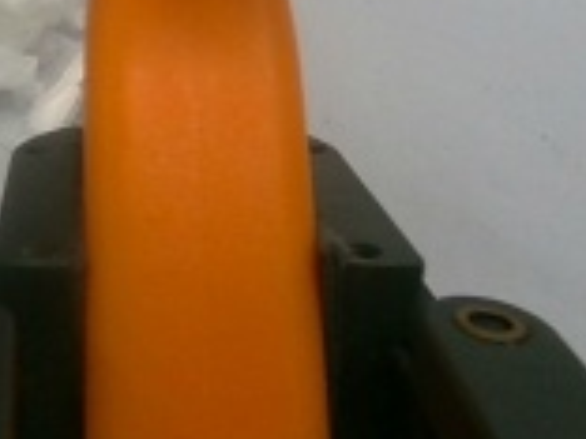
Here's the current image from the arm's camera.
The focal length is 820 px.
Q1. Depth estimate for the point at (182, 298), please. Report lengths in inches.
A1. 3.0 in

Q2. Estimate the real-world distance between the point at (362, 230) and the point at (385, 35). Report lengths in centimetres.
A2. 18.8 cm

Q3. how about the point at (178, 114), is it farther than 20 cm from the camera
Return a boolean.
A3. false

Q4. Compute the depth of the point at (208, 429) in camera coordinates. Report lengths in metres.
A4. 0.072 m

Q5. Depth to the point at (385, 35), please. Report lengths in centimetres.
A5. 26.2 cm

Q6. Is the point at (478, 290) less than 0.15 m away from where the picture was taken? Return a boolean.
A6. false

